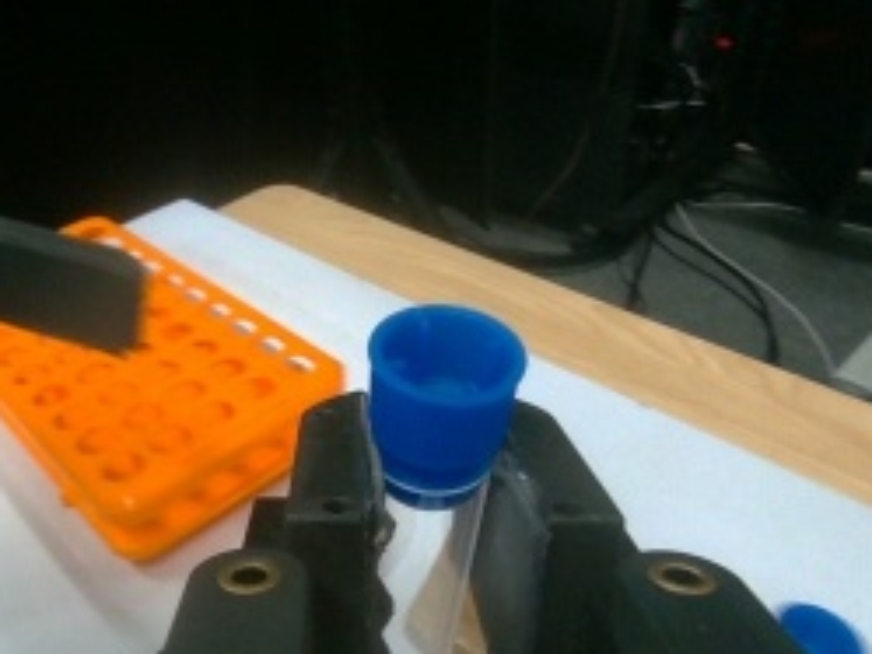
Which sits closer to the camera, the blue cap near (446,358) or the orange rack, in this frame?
blue cap

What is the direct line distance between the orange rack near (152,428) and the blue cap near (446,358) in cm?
26.8

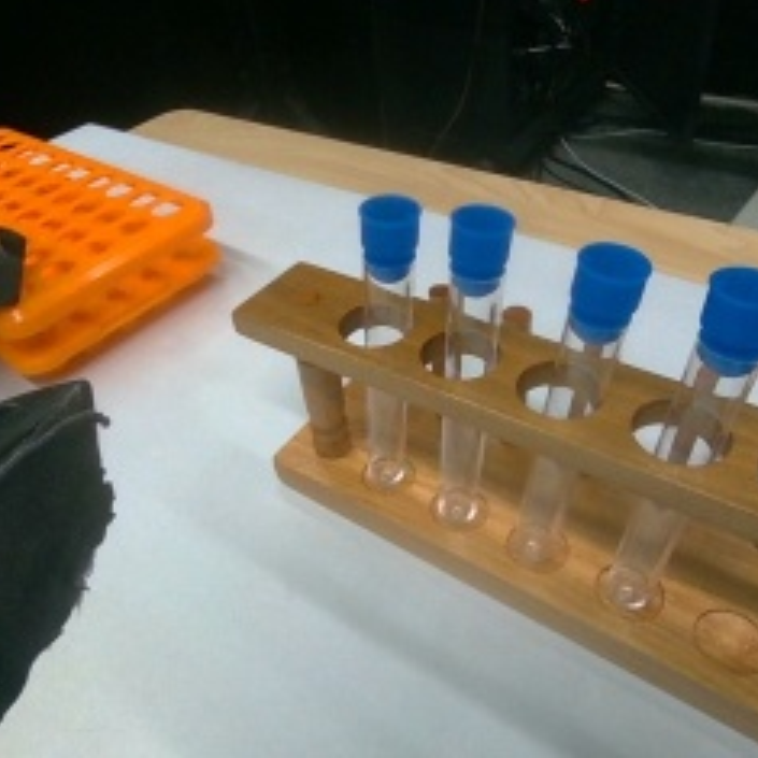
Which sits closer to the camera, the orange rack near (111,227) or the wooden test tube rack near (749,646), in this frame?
wooden test tube rack

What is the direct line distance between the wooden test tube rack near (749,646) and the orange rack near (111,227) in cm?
33.2

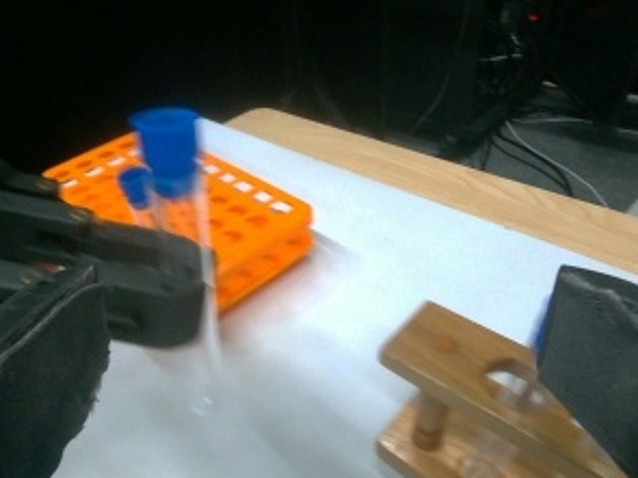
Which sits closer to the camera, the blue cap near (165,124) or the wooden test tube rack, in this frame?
blue cap

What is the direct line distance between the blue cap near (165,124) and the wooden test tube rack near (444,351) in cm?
13.0

